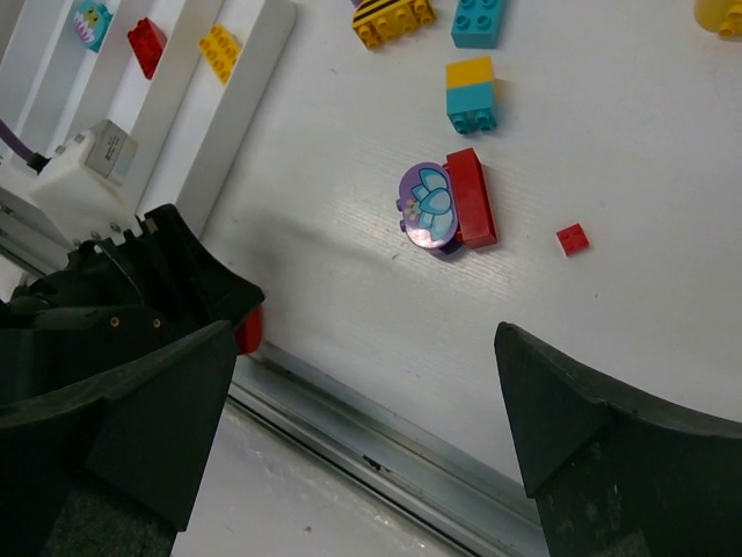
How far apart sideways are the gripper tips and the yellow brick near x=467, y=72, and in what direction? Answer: About 0.065 metres right.
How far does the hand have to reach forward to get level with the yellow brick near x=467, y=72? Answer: It's 0.232 metres.
